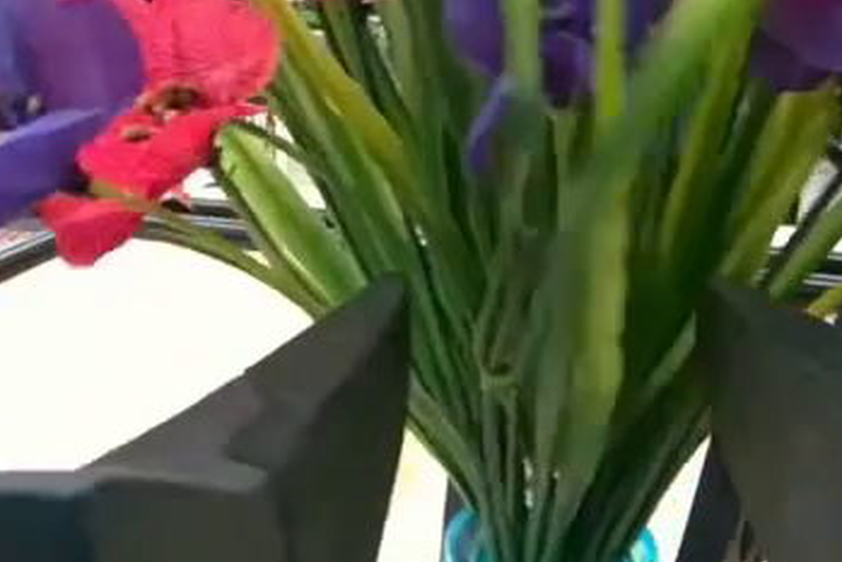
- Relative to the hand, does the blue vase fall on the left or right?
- left
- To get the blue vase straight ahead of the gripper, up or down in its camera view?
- down
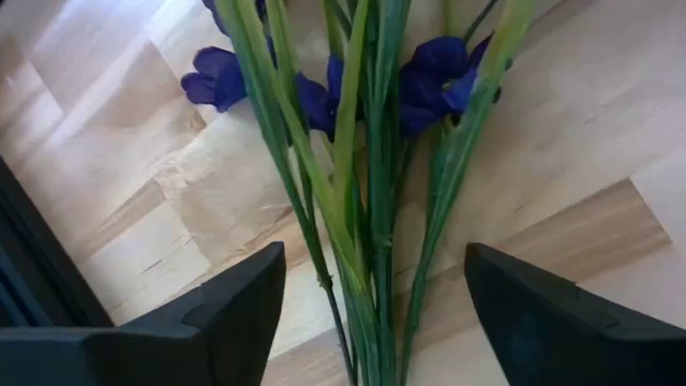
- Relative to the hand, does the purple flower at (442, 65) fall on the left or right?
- right
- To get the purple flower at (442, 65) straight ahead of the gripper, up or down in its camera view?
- up
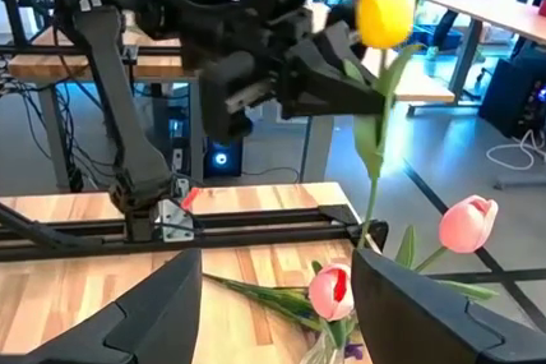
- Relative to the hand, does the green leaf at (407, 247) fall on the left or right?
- right
